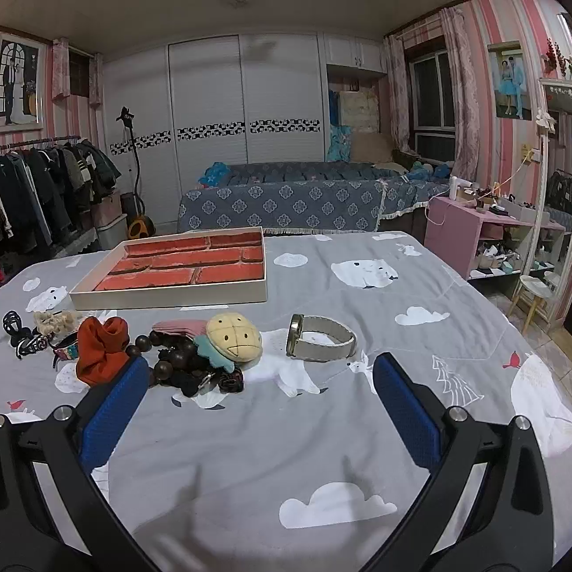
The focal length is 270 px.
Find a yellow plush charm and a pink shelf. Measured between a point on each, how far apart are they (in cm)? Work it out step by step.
Yellow plush charm: pixel (234, 337), depth ≈ 26.2 cm
Pink shelf: pixel (479, 238), depth ≈ 126.0 cm
Difference in the image plane ≈ 142.6 cm
Depth difference = 126.0 - 26.2 = 99.8 cm
Total distance = √(difference in the image plane² + depth difference²) = √(142.6² + 99.8²) = 174.1 cm
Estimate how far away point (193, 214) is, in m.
1.553
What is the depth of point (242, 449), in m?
0.186
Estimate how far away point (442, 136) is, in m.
2.189
